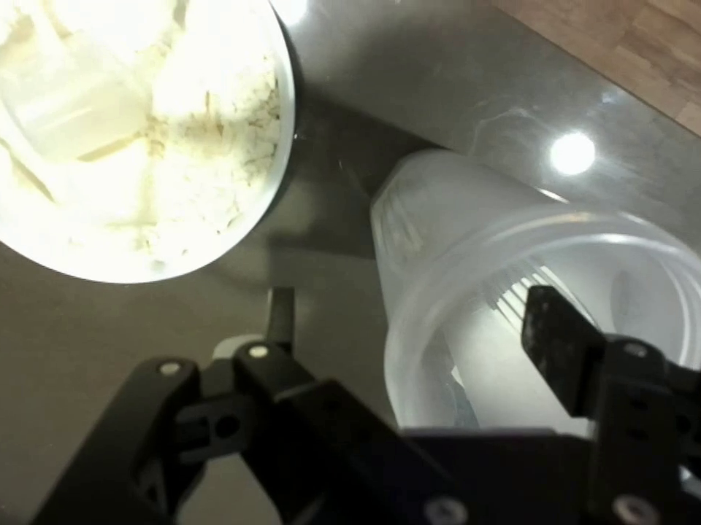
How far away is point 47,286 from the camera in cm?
31.8

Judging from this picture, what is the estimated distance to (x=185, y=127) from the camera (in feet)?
0.774

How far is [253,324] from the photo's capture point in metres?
0.335

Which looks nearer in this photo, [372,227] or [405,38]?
[405,38]

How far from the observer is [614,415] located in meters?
0.096

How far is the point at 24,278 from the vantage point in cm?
31.6

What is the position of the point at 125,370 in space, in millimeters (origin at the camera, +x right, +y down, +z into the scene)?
(-147, 71, 341)

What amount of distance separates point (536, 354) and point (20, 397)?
1.095 ft

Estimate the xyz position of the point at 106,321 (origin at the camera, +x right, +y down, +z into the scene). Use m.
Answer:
(-0.154, 0.037, 0.329)

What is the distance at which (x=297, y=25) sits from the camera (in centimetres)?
27.8

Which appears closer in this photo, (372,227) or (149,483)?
(149,483)

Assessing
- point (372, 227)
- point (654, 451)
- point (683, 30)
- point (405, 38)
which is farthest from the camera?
point (683, 30)

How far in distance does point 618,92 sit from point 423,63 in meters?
0.106

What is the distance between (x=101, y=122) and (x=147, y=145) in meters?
0.021

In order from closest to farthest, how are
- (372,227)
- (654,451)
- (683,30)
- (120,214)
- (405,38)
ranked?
1. (654,451)
2. (120,214)
3. (405,38)
4. (372,227)
5. (683,30)

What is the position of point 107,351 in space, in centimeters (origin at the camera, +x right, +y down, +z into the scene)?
(-15.6, 5.7, 33.6)

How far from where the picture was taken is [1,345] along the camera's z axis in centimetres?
33.1

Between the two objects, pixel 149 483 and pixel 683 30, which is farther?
pixel 683 30

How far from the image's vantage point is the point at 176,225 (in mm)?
245

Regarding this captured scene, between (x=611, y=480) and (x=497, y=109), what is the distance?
0.828ft

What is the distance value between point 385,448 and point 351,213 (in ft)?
0.776

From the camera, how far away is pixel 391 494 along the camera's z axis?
2.85 inches

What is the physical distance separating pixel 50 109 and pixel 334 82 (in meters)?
0.140
